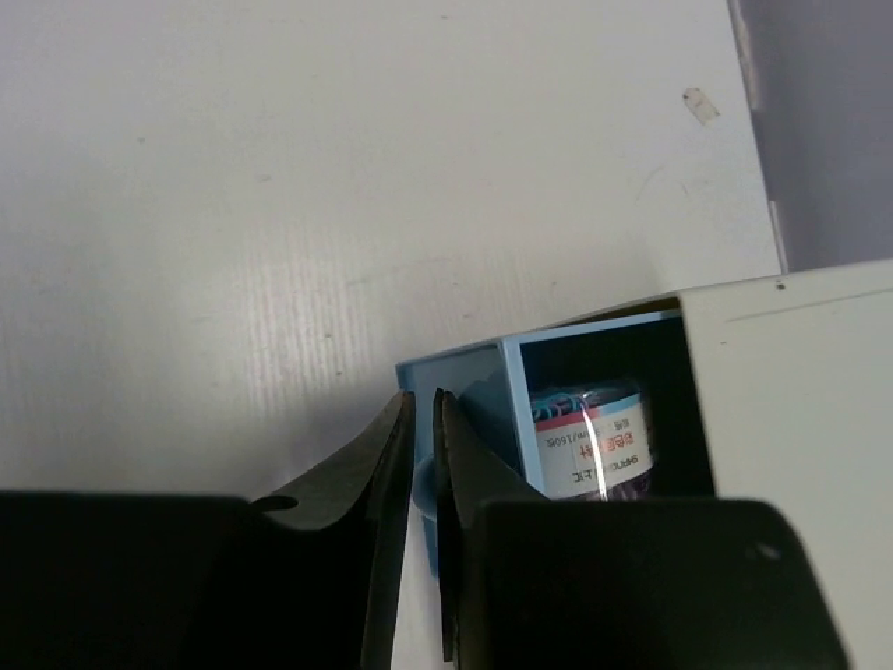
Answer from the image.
[request] Tell me the sideways distance I'd have to cover to line up with the labelled pinkish tube seen at (585, 438). Answer in metres.
[reply] right 0.041
[request] How far are the gripper fingertips from the chest seen at (794, 392) (metres)? Leave out the unit.
[reply] 0.100
